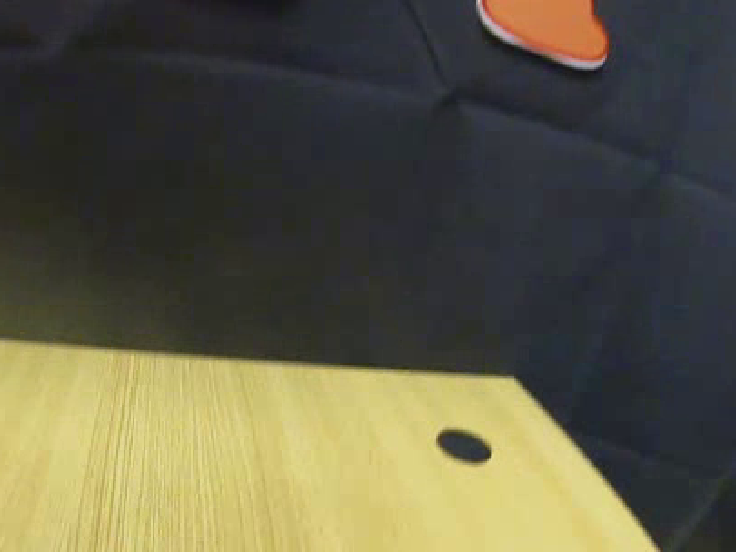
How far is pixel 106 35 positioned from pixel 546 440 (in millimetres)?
574

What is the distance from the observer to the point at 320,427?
496 mm

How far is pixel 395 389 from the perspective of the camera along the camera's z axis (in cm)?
60.3

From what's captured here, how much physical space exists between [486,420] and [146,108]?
45.9 centimetres

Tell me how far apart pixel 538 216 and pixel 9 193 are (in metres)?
0.476

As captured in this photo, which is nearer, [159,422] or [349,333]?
[159,422]

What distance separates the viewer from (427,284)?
565 mm

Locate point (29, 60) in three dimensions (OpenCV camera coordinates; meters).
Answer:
(-0.223, -0.187, 0.345)

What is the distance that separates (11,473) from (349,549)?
0.246 metres

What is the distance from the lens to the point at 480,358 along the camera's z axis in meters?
0.646

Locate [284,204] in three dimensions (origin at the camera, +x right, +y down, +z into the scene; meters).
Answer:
(-0.067, -0.066, 0.476)

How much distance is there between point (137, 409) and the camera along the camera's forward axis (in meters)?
0.444

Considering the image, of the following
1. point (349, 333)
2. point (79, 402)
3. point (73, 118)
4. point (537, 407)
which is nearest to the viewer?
point (73, 118)

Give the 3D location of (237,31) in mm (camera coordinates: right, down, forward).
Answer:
(-75, -201, 385)

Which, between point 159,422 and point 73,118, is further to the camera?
point 159,422

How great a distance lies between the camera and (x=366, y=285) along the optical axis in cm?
54.8

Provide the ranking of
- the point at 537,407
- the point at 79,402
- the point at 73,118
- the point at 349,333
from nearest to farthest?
the point at 73,118 → the point at 79,402 → the point at 349,333 → the point at 537,407

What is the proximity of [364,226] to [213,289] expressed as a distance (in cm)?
15.1

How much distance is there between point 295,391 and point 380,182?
0.763 ft

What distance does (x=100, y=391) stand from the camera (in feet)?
1.482

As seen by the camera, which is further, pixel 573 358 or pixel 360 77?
pixel 573 358

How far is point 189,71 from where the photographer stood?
1.281ft

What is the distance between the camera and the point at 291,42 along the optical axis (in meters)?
0.403
